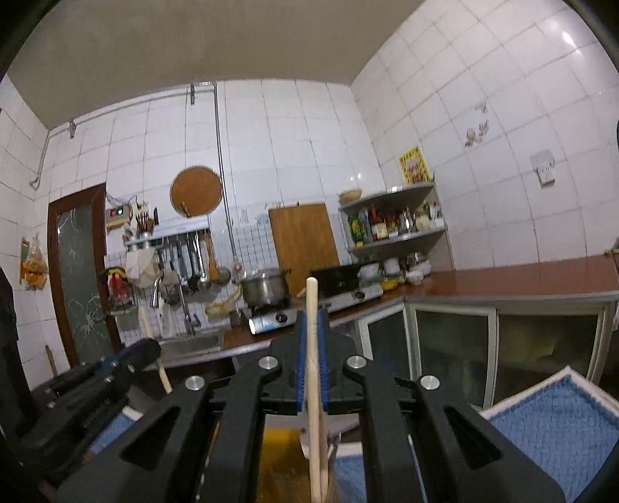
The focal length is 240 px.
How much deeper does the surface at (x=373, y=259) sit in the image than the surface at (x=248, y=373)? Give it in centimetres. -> 166 cm
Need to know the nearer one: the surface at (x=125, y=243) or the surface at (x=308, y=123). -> The surface at (x=125, y=243)
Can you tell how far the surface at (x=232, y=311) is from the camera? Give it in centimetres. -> 138 cm
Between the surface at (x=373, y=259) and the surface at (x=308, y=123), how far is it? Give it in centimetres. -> 124 cm
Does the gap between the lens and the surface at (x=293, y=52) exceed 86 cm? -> Yes
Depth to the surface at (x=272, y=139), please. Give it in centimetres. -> 166 cm
